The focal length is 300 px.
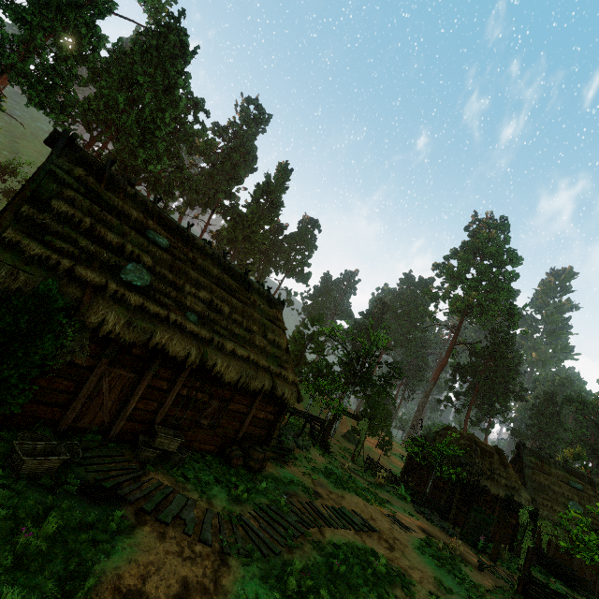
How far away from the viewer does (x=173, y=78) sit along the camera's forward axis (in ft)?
105

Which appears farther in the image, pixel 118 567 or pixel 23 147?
pixel 23 147

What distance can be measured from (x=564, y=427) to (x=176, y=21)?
284 ft

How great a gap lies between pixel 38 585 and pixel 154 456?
488 cm

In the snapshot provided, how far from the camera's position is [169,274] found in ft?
36.0

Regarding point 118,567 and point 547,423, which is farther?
point 547,423

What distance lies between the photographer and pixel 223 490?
964 centimetres

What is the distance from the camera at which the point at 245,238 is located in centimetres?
5206

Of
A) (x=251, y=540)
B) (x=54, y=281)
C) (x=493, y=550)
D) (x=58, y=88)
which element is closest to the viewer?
(x=54, y=281)

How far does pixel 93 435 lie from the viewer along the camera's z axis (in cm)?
870

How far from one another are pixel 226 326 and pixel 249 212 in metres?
42.7

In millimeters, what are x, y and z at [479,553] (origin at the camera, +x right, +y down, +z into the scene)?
(10443, 14728, 17359)

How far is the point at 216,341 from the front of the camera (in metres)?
11.3

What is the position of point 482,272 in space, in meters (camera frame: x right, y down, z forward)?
(37.63, -5.49, 61.59)

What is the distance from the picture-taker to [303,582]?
696 cm

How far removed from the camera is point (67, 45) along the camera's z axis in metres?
27.2

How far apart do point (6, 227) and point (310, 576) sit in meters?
11.2

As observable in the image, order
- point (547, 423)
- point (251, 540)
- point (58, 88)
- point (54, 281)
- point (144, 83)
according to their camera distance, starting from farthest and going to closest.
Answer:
point (547, 423) → point (144, 83) → point (58, 88) → point (251, 540) → point (54, 281)

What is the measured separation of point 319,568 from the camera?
26.2 feet

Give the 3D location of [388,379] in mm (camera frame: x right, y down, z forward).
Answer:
(10613, 9502, 35562)

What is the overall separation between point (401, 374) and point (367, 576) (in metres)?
28.8

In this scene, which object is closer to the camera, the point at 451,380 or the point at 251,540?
the point at 251,540

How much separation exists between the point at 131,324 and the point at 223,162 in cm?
4797
